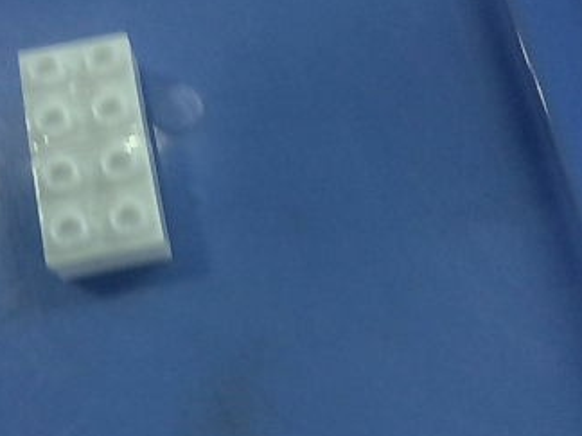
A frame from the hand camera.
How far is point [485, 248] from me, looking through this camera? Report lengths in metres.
I'd say 0.244m.

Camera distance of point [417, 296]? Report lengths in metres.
0.240m, roughly.

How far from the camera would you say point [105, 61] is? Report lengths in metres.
The camera is 0.235m from point [105, 61].

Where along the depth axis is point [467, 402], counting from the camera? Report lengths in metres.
Depth: 0.233m.

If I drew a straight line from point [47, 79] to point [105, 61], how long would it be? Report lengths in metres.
Around 0.017m, point to point.

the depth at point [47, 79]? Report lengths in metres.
The depth is 0.233m.

